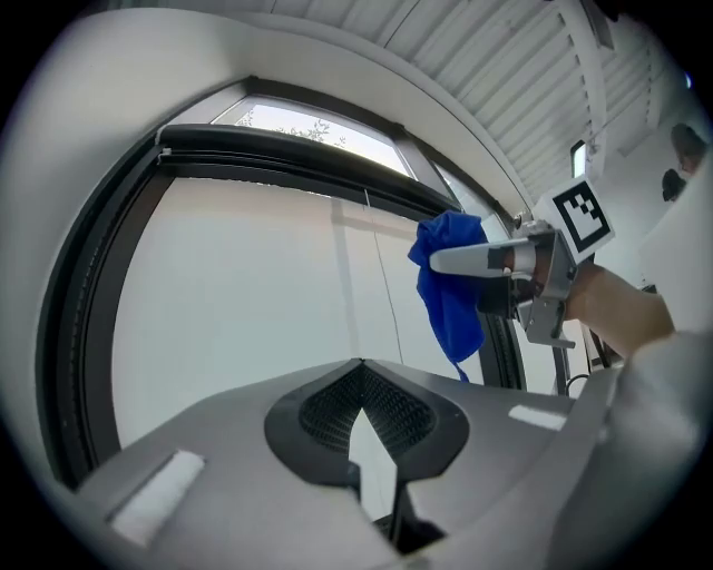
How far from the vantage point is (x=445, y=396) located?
6.1 cm

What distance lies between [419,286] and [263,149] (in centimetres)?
36.8

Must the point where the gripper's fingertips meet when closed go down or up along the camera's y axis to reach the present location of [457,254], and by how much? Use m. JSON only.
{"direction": "up", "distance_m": 0.081}

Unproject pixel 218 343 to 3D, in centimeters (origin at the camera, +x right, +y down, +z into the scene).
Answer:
(-19.5, 8.6, 18.6)

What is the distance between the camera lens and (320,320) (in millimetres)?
269

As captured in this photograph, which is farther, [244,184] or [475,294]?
[244,184]

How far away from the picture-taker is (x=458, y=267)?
15.7cm

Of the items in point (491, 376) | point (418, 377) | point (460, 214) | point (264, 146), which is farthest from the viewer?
point (491, 376)

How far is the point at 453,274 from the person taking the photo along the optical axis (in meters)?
0.16

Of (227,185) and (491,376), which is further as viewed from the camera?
(491,376)

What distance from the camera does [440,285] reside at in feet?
0.58

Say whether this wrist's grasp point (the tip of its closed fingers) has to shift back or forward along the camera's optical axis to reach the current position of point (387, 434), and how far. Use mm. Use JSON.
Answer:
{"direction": "back", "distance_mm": 32}

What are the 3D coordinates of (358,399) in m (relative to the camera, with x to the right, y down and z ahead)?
(-0.001, 0.078, 0.098)

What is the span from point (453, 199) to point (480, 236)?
0.56 m

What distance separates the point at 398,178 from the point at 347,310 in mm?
346

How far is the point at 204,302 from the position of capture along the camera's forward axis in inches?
7.68

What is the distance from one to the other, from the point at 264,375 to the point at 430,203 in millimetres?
558

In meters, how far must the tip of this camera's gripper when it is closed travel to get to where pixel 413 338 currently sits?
0.26

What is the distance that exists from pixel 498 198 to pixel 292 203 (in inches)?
95.30

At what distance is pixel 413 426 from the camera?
62mm

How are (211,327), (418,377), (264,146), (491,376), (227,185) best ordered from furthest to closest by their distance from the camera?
(491,376), (227,185), (264,146), (211,327), (418,377)

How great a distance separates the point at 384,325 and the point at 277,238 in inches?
10.33

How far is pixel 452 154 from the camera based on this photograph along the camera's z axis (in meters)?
1.11

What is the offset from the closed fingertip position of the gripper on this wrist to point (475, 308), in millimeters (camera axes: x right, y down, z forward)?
(118, -23, 52)

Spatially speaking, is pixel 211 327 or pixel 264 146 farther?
pixel 264 146

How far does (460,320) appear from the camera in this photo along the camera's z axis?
160 mm

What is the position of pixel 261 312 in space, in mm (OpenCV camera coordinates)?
(-149, 47, 231)
